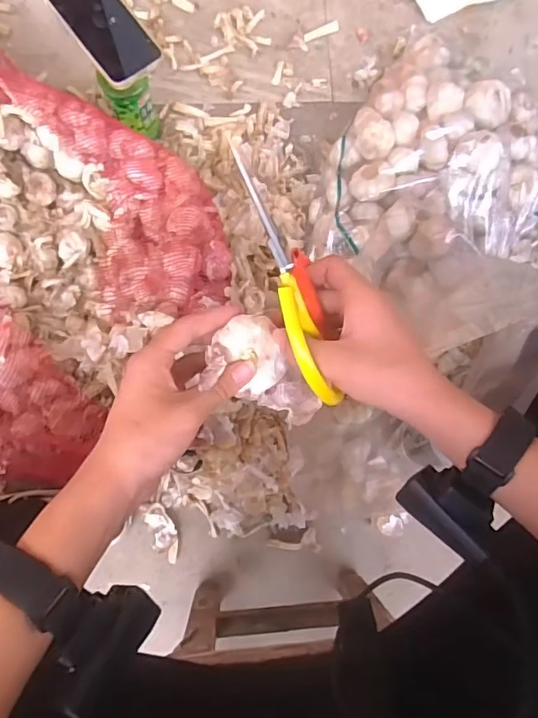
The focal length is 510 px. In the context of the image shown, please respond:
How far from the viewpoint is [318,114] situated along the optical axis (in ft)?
2.923

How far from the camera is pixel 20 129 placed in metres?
0.688

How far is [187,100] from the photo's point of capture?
33.22 inches

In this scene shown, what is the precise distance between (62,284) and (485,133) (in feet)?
2.039

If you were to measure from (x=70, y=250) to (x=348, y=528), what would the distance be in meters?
0.573

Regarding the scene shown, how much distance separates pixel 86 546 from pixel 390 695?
248mm

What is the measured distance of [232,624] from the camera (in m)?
0.625

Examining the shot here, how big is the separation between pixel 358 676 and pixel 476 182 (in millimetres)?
608

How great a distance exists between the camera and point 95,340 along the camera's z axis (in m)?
0.667

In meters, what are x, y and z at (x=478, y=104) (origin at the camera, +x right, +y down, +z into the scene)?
(0.292, -0.354, 0.714)

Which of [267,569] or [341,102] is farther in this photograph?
[341,102]

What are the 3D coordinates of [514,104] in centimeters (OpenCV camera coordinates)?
(34.3, -35.6, 71.7)

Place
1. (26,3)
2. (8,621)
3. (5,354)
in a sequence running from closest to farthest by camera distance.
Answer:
1. (8,621)
2. (5,354)
3. (26,3)

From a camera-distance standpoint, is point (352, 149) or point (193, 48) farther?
point (193, 48)

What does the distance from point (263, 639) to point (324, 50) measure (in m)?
0.957

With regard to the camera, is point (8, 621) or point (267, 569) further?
point (267, 569)

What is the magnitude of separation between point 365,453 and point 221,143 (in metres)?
0.533

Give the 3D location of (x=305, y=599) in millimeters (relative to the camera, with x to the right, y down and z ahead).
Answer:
(55, 357, 759)

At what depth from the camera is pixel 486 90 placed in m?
0.710

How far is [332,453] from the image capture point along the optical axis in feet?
2.507

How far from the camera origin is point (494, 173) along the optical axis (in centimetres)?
69.6

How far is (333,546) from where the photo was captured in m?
0.774

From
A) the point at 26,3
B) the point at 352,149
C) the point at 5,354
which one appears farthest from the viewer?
the point at 26,3
